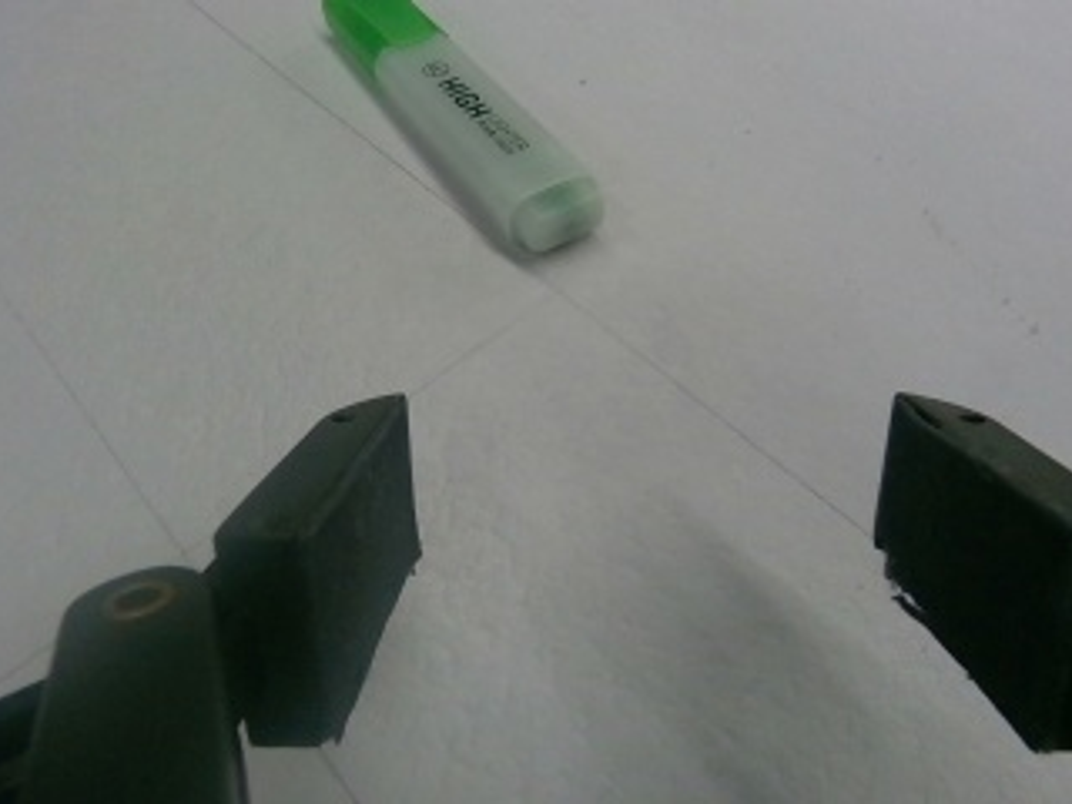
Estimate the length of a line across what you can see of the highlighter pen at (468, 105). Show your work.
Real size ≈ 2.5 cm
Edge pixels: (424, 150), (493, 81)
Apparent size = √((493 − 424)² + (150 − 81)²) = 98 px
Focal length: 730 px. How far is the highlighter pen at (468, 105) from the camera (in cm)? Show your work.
Distance = focal length × real size ÷ apparent size = 730 × 2.5 ÷ 98 = 18.6 cm
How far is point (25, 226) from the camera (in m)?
0.178
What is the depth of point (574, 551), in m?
0.136
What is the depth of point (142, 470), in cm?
14.2
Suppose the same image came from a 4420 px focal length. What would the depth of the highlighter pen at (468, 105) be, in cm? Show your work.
Distance = focal length × real size ÷ apparent size = 4420 × 2.5 ÷ 98 = 112.8 cm
